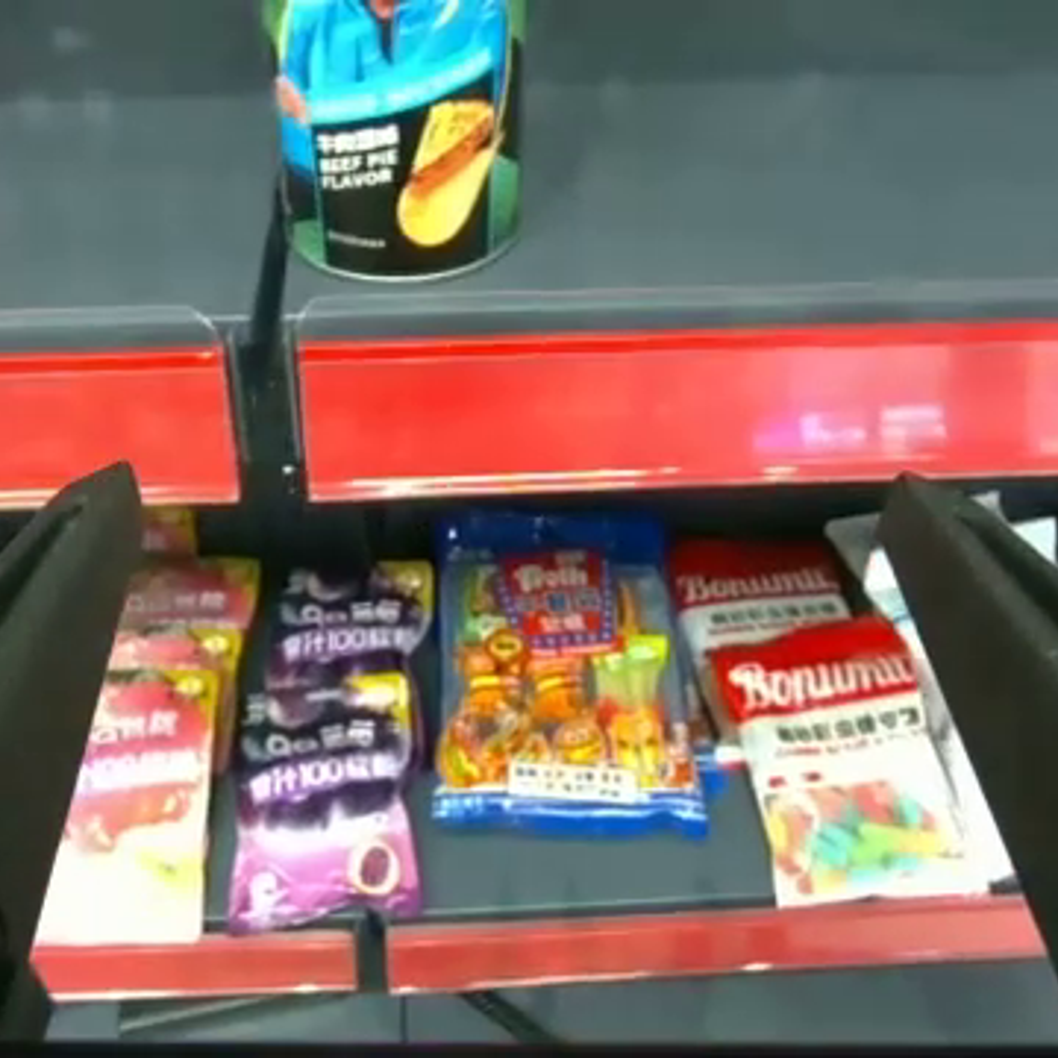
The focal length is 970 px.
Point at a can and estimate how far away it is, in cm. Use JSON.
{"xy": [398, 69], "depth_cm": 21.3}
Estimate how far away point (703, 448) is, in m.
0.25
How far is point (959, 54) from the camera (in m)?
0.35
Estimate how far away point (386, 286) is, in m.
0.25
